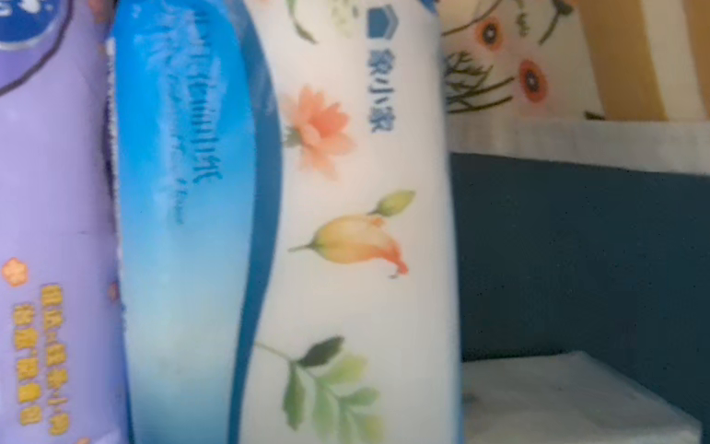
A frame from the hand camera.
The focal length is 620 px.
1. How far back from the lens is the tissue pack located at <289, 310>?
0.120 meters
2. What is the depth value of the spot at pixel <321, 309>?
0.123 meters
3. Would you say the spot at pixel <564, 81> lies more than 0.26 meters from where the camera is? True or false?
False
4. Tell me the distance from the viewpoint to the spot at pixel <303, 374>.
0.124 meters
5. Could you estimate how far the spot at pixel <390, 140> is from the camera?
0.123 meters
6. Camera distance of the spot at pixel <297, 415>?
0.125 meters
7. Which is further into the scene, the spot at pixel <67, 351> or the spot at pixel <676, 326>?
The spot at pixel <676, 326>
